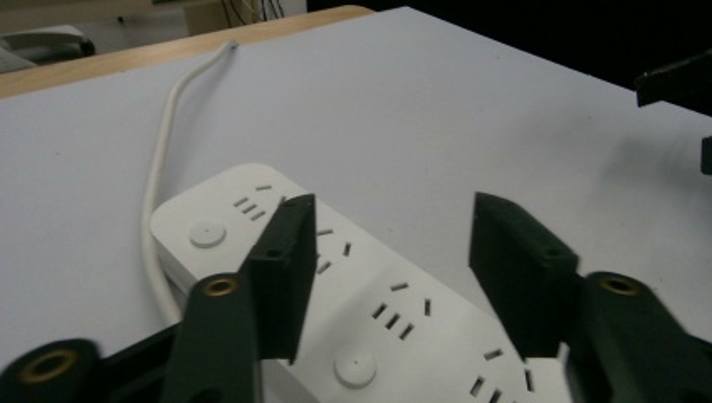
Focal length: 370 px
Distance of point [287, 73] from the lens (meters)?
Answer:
approx. 0.343 m
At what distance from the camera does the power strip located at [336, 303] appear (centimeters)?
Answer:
approx. 14.0 cm
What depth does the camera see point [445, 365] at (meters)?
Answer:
approx. 0.126 m
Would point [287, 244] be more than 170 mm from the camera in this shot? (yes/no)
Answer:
no
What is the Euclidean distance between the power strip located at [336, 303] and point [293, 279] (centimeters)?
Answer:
approx. 6.7 cm
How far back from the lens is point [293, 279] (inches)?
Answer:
approx. 3.0 in
